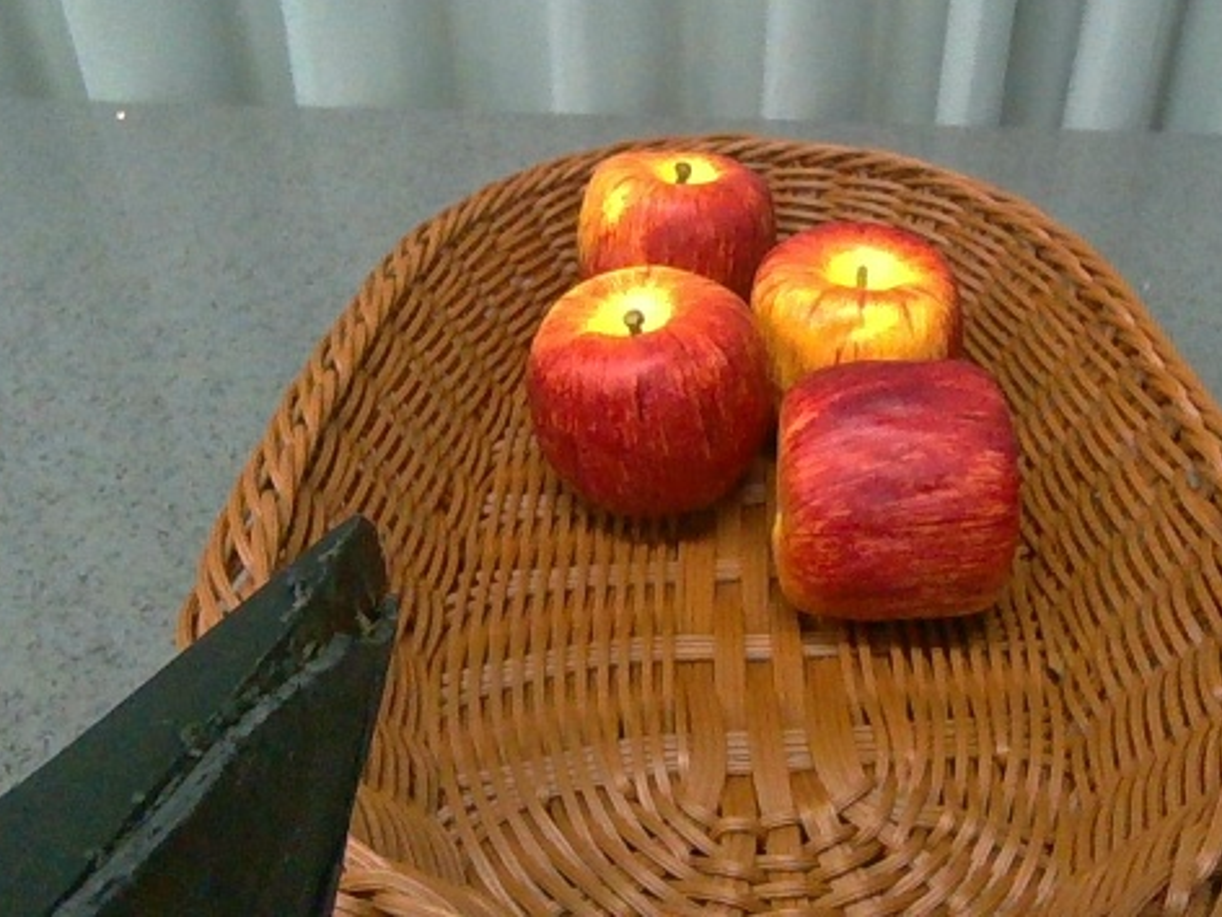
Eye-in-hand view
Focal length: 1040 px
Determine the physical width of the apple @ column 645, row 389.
~6.6 cm

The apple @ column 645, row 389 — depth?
~27.4 cm

